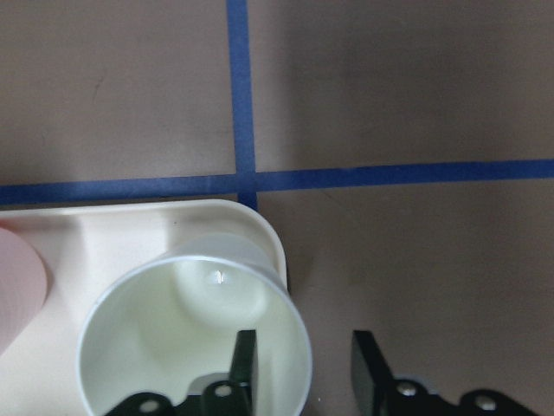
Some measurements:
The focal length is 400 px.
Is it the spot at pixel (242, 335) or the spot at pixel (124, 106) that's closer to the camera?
The spot at pixel (242, 335)
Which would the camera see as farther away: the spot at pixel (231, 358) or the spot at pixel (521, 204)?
The spot at pixel (521, 204)
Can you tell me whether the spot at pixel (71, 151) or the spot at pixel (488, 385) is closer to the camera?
The spot at pixel (71, 151)
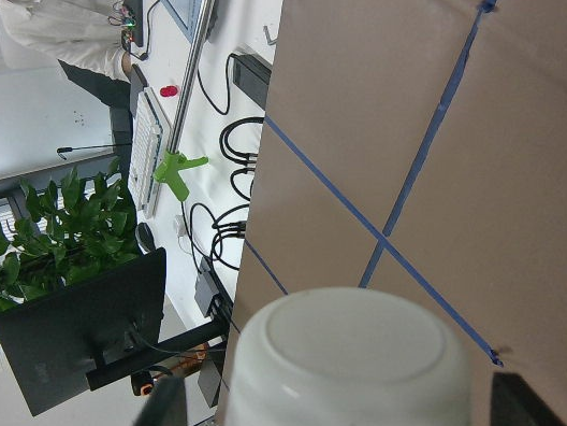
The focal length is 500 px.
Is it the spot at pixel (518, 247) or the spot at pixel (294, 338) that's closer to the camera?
The spot at pixel (294, 338)
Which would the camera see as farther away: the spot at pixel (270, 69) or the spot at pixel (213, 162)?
The spot at pixel (213, 162)
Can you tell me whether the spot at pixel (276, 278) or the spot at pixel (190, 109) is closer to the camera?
The spot at pixel (276, 278)
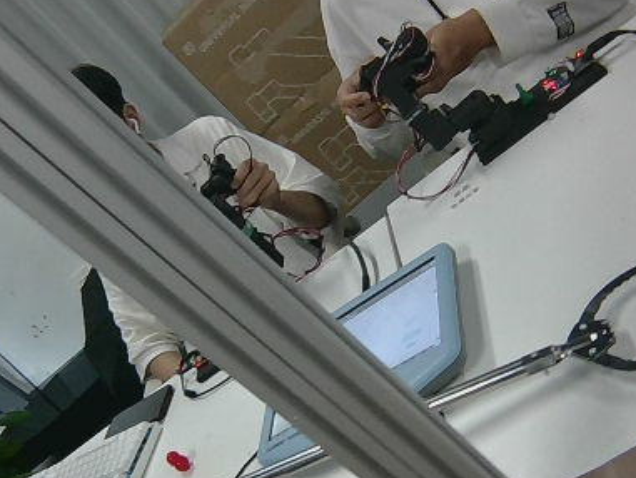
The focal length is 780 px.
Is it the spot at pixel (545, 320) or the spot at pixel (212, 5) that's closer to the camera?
The spot at pixel (545, 320)
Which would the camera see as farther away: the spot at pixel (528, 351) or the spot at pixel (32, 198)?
The spot at pixel (528, 351)
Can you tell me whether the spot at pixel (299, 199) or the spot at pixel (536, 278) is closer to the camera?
The spot at pixel (536, 278)
